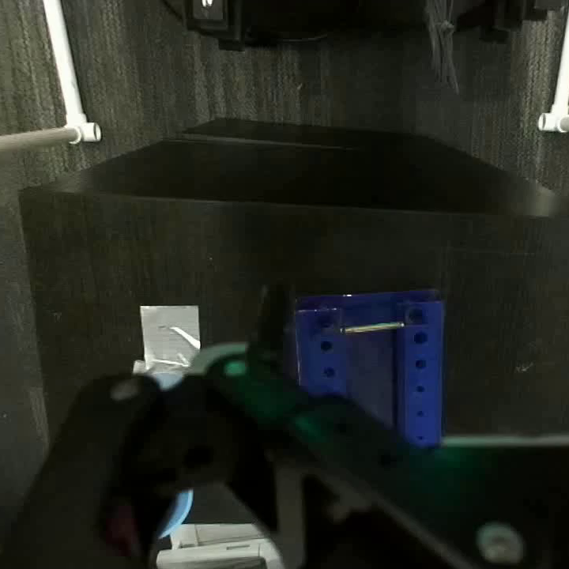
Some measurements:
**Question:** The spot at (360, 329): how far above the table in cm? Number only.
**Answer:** 3.0

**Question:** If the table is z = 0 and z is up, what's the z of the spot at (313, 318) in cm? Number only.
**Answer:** 2.8

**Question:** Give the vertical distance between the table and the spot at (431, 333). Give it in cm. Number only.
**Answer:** 3.0

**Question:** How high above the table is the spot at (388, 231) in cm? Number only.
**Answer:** 0.0

